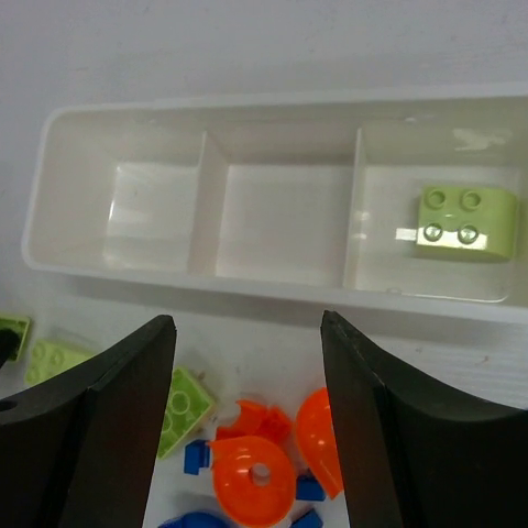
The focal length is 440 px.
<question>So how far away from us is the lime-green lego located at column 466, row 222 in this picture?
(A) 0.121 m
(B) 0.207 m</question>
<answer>B</answer>
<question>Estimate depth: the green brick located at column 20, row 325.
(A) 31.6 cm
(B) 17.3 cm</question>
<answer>A</answer>
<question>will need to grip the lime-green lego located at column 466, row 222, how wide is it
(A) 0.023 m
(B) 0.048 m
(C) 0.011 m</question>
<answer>B</answer>
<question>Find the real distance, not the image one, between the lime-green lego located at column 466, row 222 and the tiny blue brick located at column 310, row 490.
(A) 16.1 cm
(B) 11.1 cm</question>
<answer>A</answer>
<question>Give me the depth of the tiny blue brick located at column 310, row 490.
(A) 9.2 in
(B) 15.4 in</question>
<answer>A</answer>
